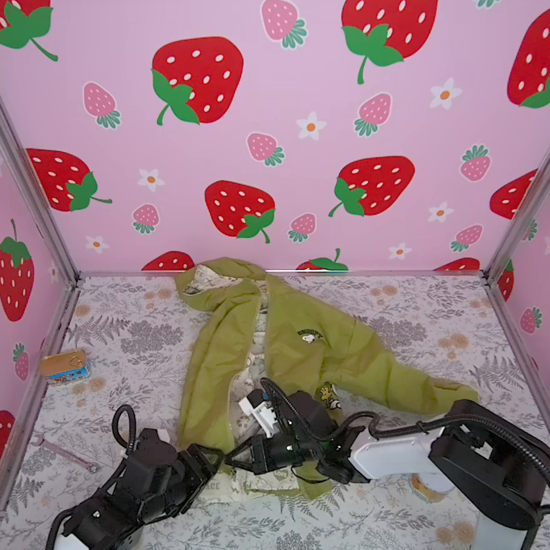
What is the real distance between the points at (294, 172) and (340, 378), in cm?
49.0
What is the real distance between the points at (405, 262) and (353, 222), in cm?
21.9
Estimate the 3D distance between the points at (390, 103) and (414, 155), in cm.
14.5
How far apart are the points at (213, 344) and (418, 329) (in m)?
0.519
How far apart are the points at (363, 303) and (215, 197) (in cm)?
47.2
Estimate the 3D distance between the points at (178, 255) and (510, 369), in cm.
89.8
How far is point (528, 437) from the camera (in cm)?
51.4
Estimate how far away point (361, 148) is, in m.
0.995
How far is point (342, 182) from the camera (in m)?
1.066
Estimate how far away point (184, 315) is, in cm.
115.4
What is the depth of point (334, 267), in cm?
127.7
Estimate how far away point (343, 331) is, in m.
1.054
